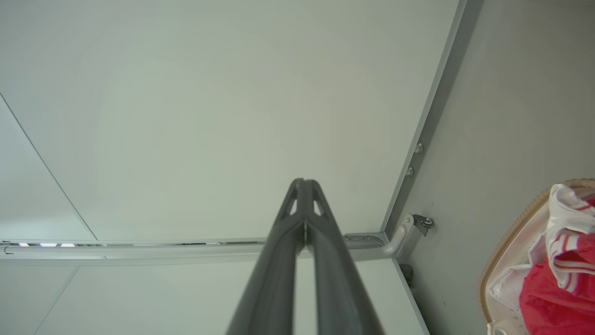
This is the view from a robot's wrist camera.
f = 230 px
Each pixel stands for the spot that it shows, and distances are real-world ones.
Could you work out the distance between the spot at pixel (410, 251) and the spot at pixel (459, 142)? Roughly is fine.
465 mm
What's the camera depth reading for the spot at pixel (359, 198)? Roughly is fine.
848 mm
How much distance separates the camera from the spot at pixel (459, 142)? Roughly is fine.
623 mm
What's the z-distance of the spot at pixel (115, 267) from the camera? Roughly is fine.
767 mm
